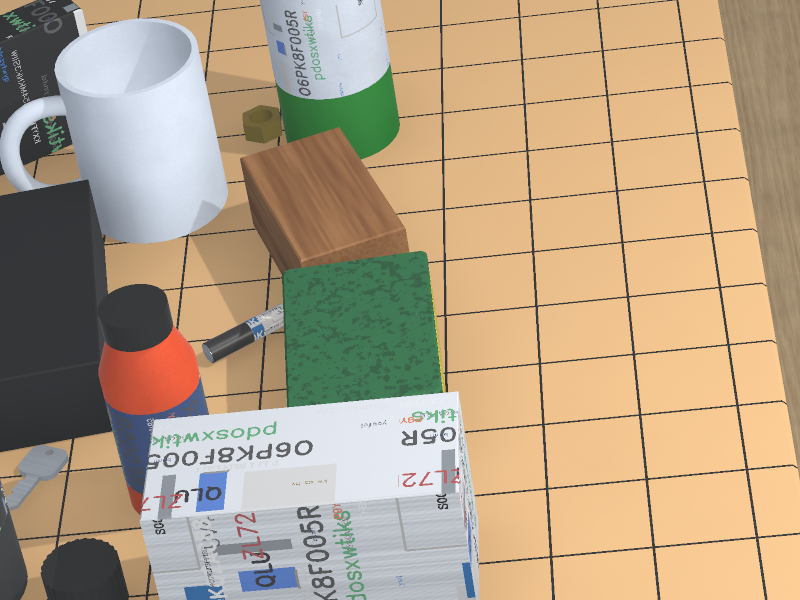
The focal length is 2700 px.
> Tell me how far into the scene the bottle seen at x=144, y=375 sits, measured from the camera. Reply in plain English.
About 1.14 metres from the camera.
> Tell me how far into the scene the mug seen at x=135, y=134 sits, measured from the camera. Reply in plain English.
About 1.32 metres from the camera.
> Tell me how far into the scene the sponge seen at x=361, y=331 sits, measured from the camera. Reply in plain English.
About 1.21 metres from the camera.
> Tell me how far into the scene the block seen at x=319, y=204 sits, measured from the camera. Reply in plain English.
About 1.29 metres from the camera.
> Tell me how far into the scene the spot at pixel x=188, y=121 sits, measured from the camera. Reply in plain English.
About 1.33 metres from the camera.
